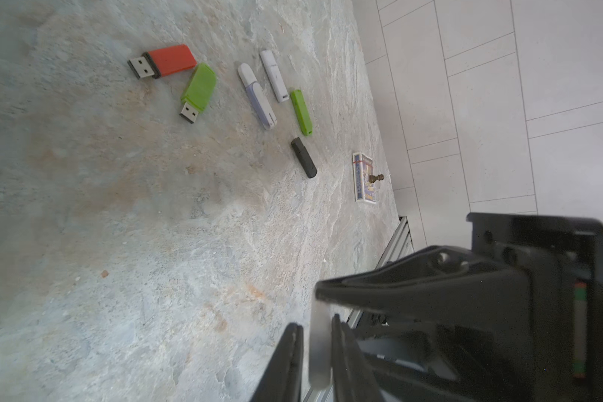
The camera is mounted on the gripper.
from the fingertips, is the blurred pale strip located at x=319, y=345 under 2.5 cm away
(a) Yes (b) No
a

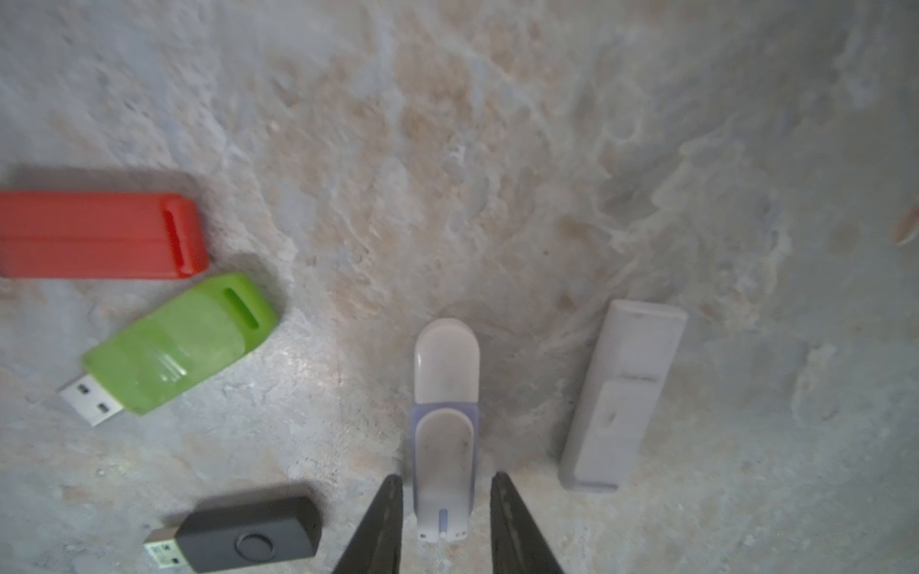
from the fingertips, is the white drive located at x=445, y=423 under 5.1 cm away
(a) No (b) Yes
b

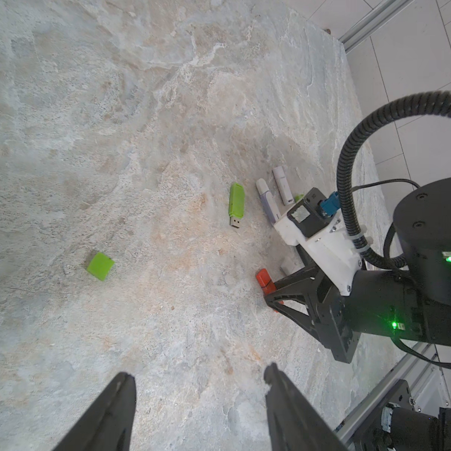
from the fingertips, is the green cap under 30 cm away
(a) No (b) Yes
b

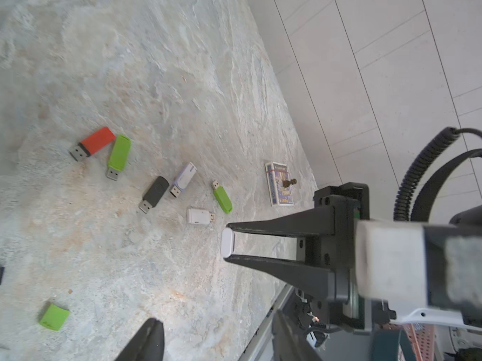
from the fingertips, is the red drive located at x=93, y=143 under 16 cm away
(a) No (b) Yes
a

